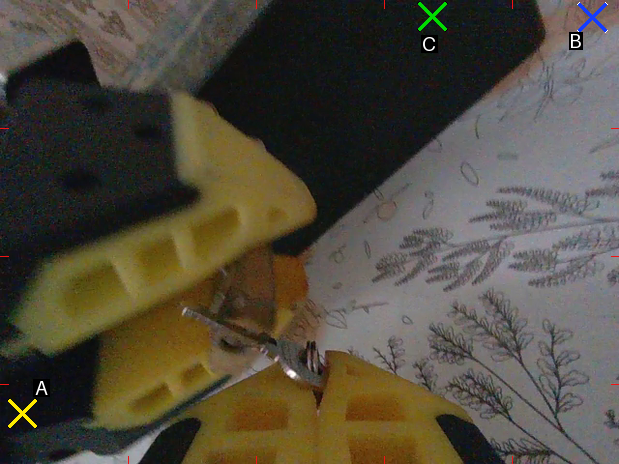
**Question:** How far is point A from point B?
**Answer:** 0.210 metres.

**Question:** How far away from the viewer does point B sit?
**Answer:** 0.137 metres.

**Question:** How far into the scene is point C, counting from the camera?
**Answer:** 0.128 metres.

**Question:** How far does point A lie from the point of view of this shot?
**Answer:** 0.080 metres.

